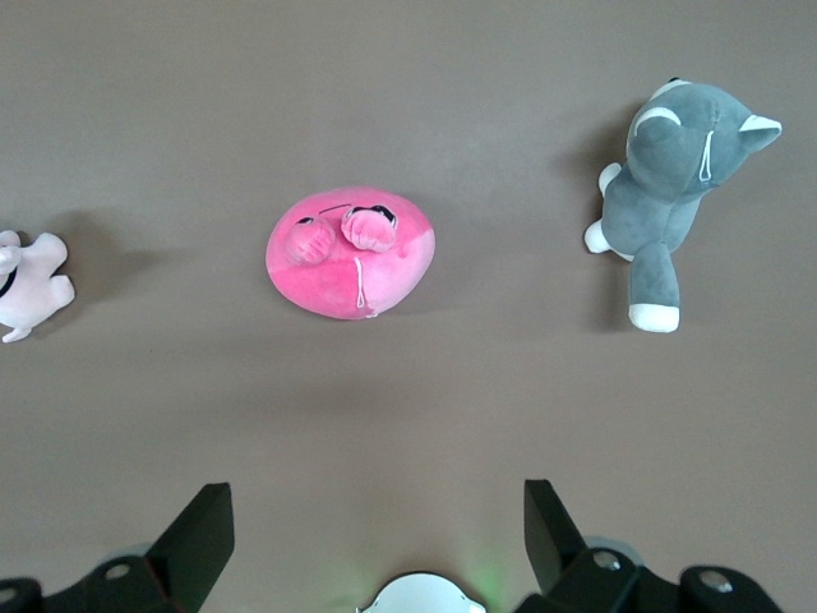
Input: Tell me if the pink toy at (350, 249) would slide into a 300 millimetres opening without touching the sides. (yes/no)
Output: yes
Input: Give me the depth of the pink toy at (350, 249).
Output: 19.1 inches
